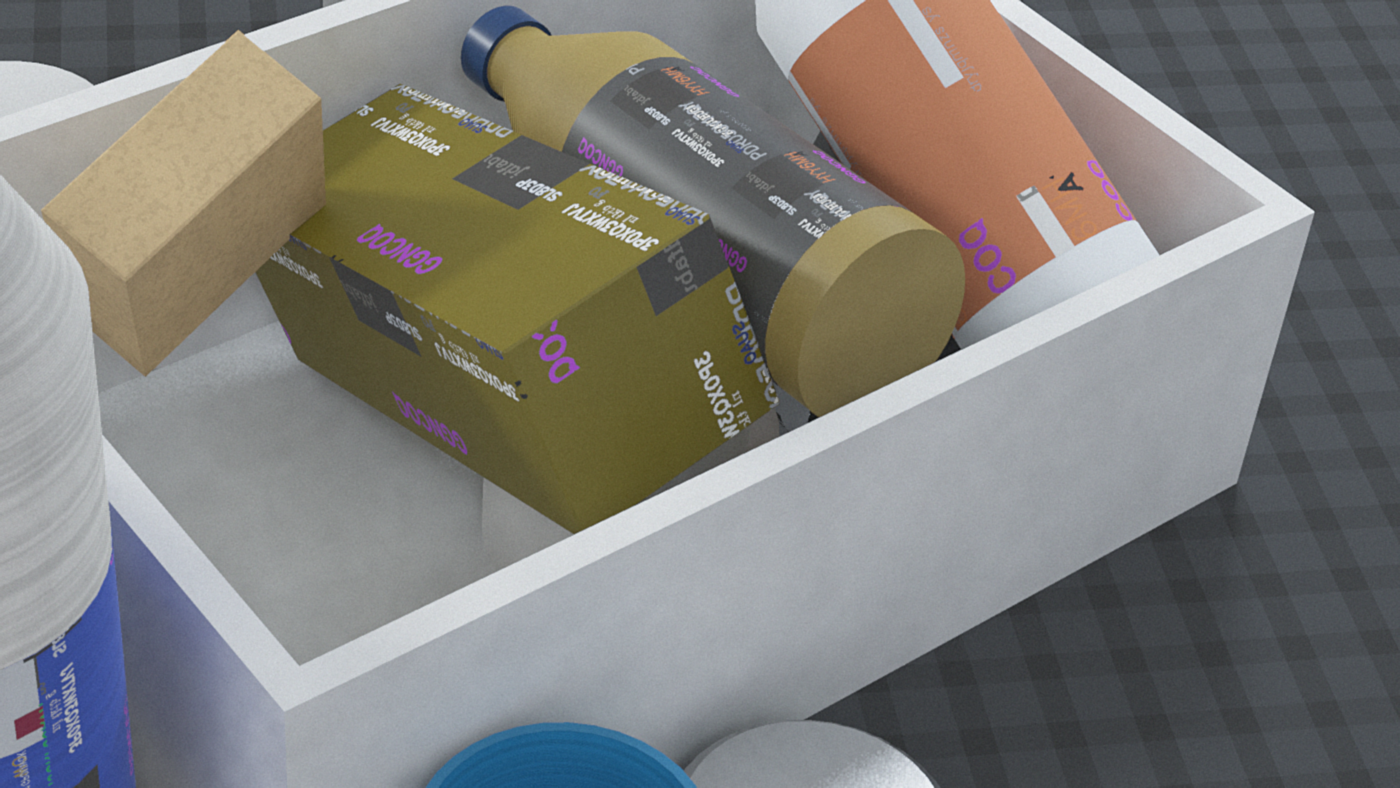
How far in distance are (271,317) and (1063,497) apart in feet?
0.95

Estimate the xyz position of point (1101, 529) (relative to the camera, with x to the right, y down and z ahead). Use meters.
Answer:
(0.133, 0.045, 0.904)

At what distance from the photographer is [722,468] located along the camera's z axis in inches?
29.86

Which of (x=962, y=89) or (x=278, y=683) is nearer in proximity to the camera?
(x=278, y=683)

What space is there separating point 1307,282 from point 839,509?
0.32 meters

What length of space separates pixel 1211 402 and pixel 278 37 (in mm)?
331

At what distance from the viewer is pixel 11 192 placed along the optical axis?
0.60 metres

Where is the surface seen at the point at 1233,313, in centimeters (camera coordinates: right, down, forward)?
(17.1, -2.6, 87.4)

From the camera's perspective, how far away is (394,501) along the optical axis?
0.91 m

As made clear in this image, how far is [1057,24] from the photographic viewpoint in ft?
3.79

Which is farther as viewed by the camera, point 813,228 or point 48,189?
point 48,189

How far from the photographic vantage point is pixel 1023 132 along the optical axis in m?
0.86

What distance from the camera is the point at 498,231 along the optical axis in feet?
2.67

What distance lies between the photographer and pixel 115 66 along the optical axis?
108.0cm

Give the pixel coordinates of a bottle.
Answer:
(762, 189)

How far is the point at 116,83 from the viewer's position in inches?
34.28

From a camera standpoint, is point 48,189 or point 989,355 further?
point 48,189

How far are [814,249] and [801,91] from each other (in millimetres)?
113
